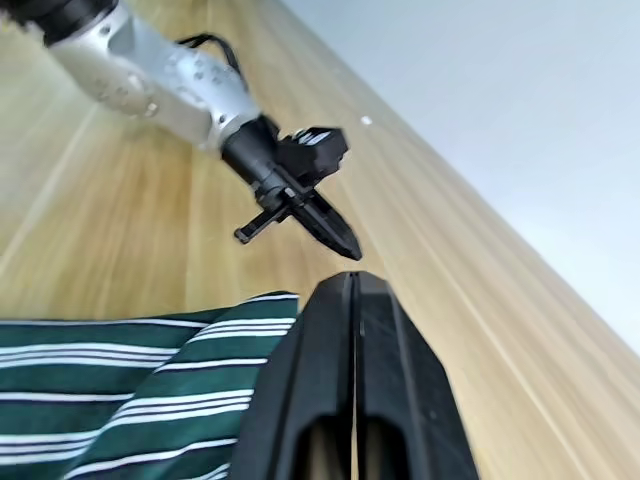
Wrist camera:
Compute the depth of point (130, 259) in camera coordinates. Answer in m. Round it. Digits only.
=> 0.23
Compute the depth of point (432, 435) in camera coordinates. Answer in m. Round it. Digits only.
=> 0.05
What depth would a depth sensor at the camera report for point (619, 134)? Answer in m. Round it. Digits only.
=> 0.53
